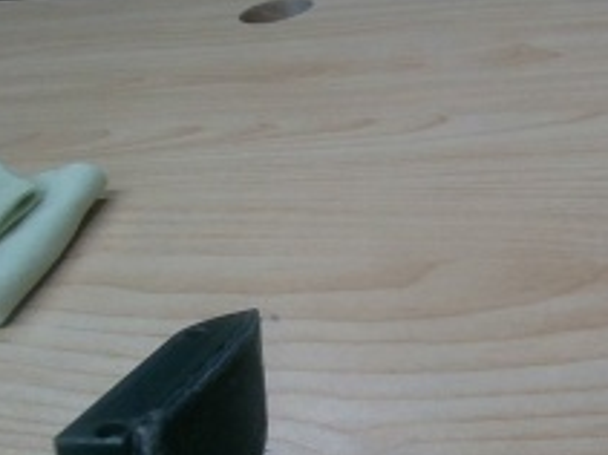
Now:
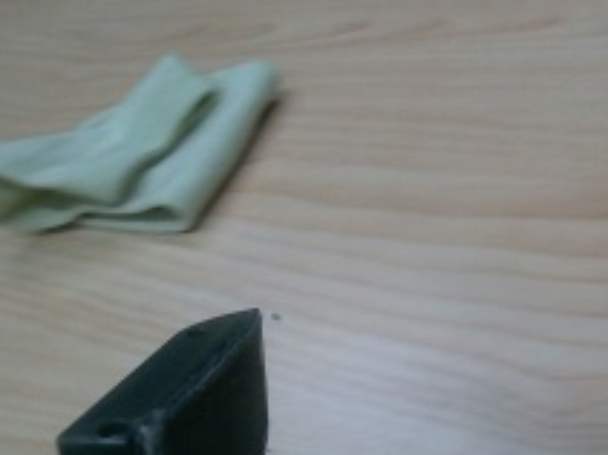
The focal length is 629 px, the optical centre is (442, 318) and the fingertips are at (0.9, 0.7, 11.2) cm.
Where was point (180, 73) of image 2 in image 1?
[0, 176]
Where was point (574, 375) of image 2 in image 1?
[368, 426]
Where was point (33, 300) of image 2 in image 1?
out of view
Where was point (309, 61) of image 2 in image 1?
[141, 163]
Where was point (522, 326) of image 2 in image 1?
[325, 387]
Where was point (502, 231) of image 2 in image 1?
[311, 304]
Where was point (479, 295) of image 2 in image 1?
[286, 362]
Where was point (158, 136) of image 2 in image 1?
out of view
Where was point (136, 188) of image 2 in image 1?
out of view
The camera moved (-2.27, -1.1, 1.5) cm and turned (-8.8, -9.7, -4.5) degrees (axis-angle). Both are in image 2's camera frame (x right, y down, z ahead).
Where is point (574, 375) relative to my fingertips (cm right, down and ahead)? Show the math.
In image 1: (368, 426)
Lens distortion: small
Corrected for the turn = (368, 426) rotated by (8.8, 9.7, 4.5) degrees = (471, 326)
Shift in x = 471 − 574 = -103 px
Pixels from centre = 471 − 442 = 29 px
Depth = (focal length × move right − pixels from centre × move ahead) ÷ shift = (629 × (-2.27) − 29 × 1.5) ÷ (-103) = (-1427.83 − 43.5) ÷ (-103) = -1471.33 ÷ (-103) = 14.3 cm
Right of the camera = (x − centre x) × depth ÷ focal length = (574 − 442) × 14.3 ÷ 629 = 3.0 cm
Down from the camera = (y − centre y) × depth ÷ focal length = (375 − 318) × 14.3 ÷ 629 = 1.3 cm
From the fingertips = (right, down, depth) − fingertips = (3.0, 1.3, 14.3) − (0.9, 0.7, 11.2) = (2.1, 0.6, 3.1) cm
Would the fingertips close on that exact spot? no
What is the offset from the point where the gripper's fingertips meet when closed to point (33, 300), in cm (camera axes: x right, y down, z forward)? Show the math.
In image 1: out of view, so can't triangulate
Depth ≈ 20.0 cm
Right of the camera ≈ -13.2 cm
Down from the camera ≈ -0.6 cm
From the fingertips = (right, down, depth) − fingertips = (-13.2, -0.6, 20.0) − (0.9, 0.7, 11.2) = (-14.1, -1.3, 8.8) cm
Would the fingertips close on that exact spot? no
